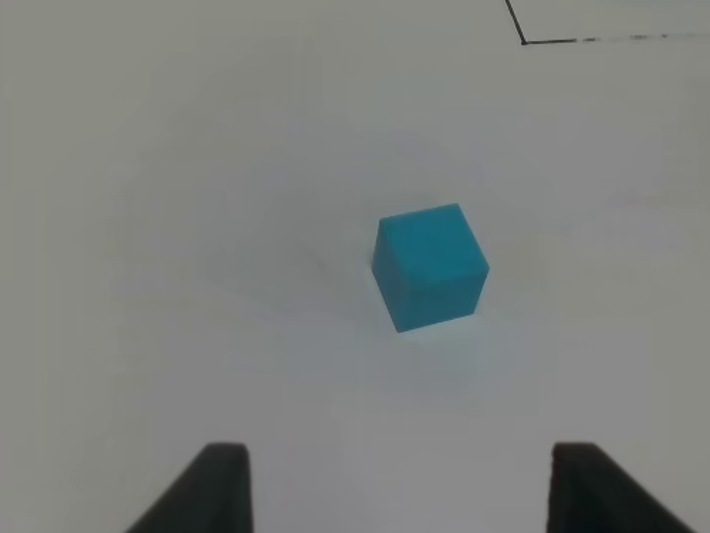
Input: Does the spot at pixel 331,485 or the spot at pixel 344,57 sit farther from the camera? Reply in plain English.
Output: My answer is the spot at pixel 344,57.
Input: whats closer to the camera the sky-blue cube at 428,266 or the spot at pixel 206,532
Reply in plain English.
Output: That's the spot at pixel 206,532.
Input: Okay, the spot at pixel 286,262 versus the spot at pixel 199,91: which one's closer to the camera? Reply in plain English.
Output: The spot at pixel 286,262 is closer.
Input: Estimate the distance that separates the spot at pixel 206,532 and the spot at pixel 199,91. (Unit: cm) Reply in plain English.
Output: They're about 42.3 cm apart.
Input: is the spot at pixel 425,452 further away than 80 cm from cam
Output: no
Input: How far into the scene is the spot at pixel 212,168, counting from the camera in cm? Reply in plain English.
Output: Roughly 45.7 cm.
